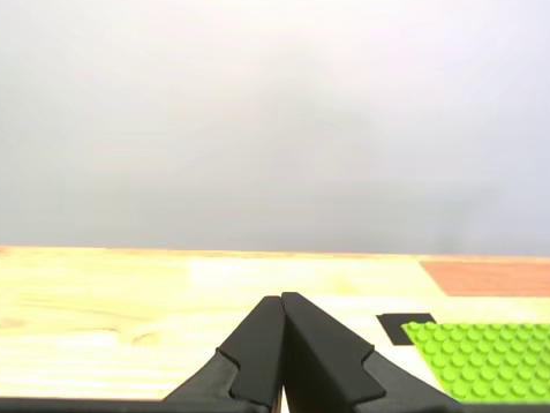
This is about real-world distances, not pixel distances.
[INFO] line length the spot at pixel (225, 313) to the spot at pixel (96, 260): 166 millimeters
[INFO] line length the spot at pixel (231, 307) to the spot at pixel (361, 252): 787 millimeters
[INFO] line length the spot at pixel (273, 351) to the spot at pixel (309, 179): 999 millimeters
[INFO] camera range gap the spot at pixel (134, 152) over the spot at pixel (273, 351): 899 millimeters
[INFO] the spot at pixel (225, 313) compared to the spot at pixel (361, 252), nearer: The spot at pixel (225, 313)
